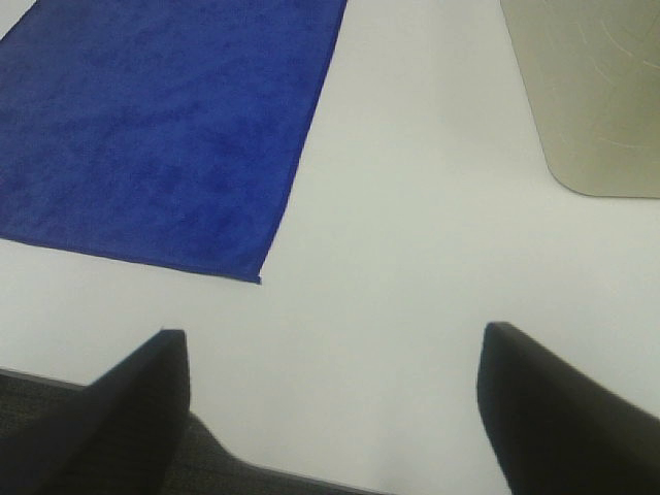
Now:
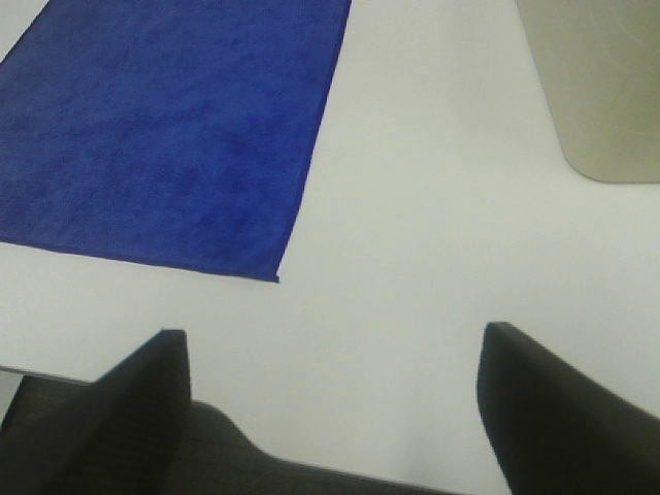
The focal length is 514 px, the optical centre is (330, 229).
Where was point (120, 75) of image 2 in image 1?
[108, 73]
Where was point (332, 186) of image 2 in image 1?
[319, 189]
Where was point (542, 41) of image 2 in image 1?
[531, 56]
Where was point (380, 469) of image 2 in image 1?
[357, 477]
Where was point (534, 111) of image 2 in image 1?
[522, 124]
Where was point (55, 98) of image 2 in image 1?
[40, 92]
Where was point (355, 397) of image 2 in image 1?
[334, 402]
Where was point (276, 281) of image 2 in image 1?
[258, 282]
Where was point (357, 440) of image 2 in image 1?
[335, 447]
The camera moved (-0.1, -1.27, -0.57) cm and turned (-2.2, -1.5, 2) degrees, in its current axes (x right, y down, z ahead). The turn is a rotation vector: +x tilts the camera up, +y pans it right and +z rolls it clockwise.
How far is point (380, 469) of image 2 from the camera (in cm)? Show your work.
Match in image 1: (357, 477)
Lens distortion: small
Without the rotation = (357, 477) rotated by (2.2, 1.5, -2) degrees = (378, 452)
Disparity in y = 452 − 469 = -17 px
Pixels from centre = 452 − 229 = 223 px
Depth = (focal length × move down − pixels from centre × move ahead) ÷ disparity = (514 × (-1.27) − 223 × (-0.57)) ÷ (-17) = (-652.78 − (-127.11)) ÷ (-17) = -525.67 ÷ (-17) = 30.9 cm
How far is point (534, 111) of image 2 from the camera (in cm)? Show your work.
Match in image 1: (522, 124)
Lens distortion: small
Without the rotation = (522, 124) rotated by (2.2, 1.5, -2) degrees = (535, 95)
Disparity in y = 95 − 111 = -16 px
Pixels from centre = 95 − 229 = -134 px
Depth = (focal length × move down − pixels from centre × move ahead) ÷ disparity = (514 × (-1.27) − (-134) × (-0.57)) ÷ (-16) = (-652.78 − 76.38) ÷ (-16) = -729.16 ÷ (-16) = 45.6 cm
